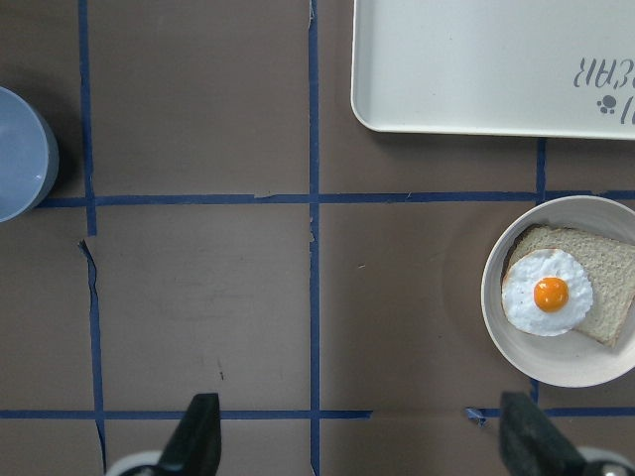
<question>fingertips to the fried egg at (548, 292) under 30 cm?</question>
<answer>nope</answer>
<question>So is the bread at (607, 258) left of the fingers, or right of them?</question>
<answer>right</answer>
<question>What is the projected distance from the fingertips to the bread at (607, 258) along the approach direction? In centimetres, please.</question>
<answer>32.3 cm</answer>
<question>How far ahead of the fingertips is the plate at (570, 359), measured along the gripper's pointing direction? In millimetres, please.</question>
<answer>331 mm</answer>
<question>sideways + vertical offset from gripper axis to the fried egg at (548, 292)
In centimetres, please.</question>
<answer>right: 21.6 cm, down: 3.0 cm</answer>
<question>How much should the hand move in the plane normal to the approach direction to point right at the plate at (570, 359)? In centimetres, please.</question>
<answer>right: 25.6 cm, down: 11.0 cm</answer>
